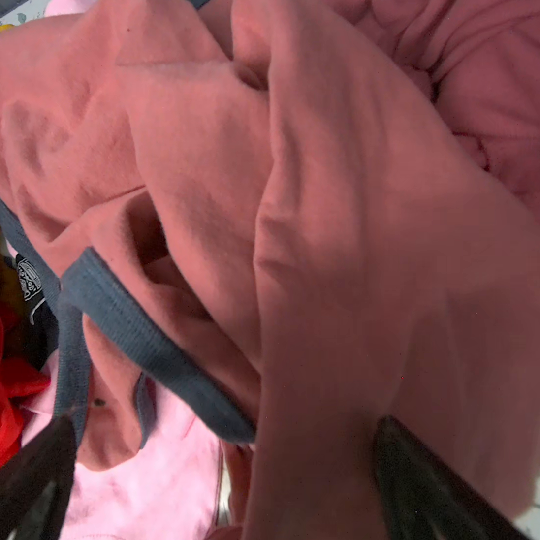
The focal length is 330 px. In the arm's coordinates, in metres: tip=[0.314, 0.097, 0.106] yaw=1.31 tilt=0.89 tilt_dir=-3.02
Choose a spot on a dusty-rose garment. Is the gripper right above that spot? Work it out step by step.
Dusty-rose garment: pixel (257, 212)
Spot straight below the gripper: (236, 428)
Gap right in the image ~ 0.015 m
Gap up in the image ~ 0.060 m
Image right, in the arm's axes = (cos(yaw), sin(yaw)) = (cos(1.31), sin(1.31)) = (0.258, 0.966)
Image up, in the arm's axes = (-sin(yaw), cos(yaw)) = (-0.966, 0.258)
Move = gap right * image right + gap up * image up = 0.015 * (0.258, 0.966) + 0.060 * (-0.966, 0.258) = (-0.054, 0.030) m
Target = tip + move = (0.314, 0.097) + (-0.054, 0.030) = (0.260, 0.127) m
Length of the move = sqrt((-0.054)**2 + 0.030**2) = 0.062 m
Lined up (within 0.02 m)? 0.062 >= 0.02, so no
